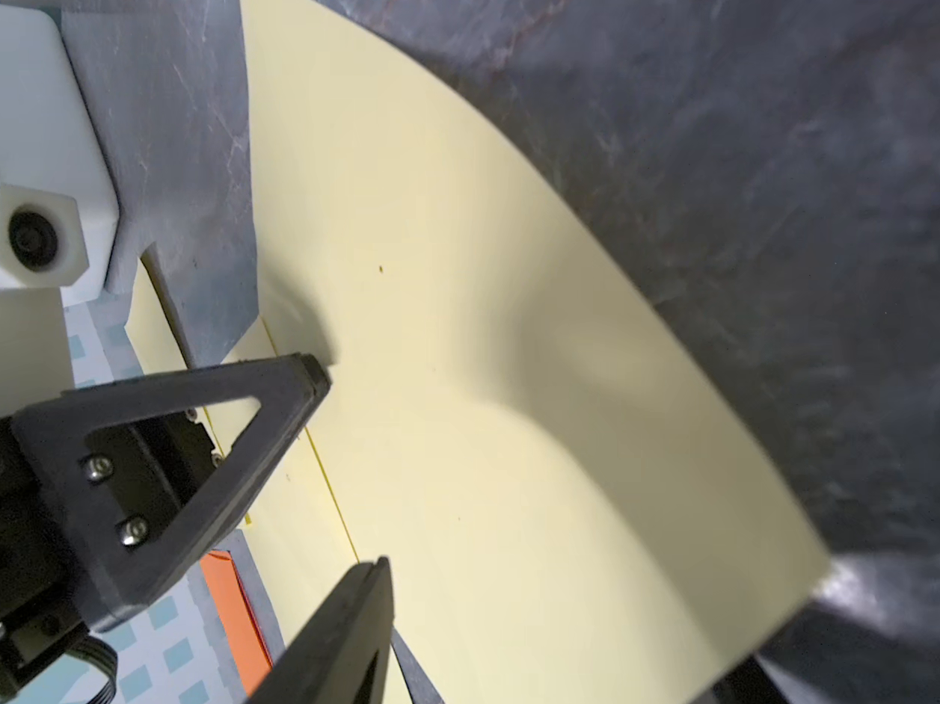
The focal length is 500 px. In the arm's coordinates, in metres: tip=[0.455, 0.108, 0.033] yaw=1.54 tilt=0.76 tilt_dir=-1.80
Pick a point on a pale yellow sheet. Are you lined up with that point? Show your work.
Pale yellow sheet: pixel (583, 517)
Where the gripper would land if it went straight down: (583, 539)
Gap right in the image ≈ 0.001 m
Gap up in the image ≈ 0.006 m
Image right, in the arm's axes = (cos(yaw), sin(yaw)) = (cos(1.54), sin(1.54)) = (0.031, 1.000)
Image up, in the arm's axes = (-sin(yaw), cos(yaw)) = (-1.000, 0.031)
Move = gap right × image right + gap up × image up = 0.001 × (0.031, 1.000) + 0.006 × (-1.000, 0.031) = (-0.006, 0.001) m
Goal = tip + move = (0.455, 0.108) + (-0.006, 0.001) = (0.449, 0.109) m
Length of the move = √((-0.006)² + 0.001²) = 0.006 m
Lined up (within 0.02 m)? 0.006 < 0.02, so yes
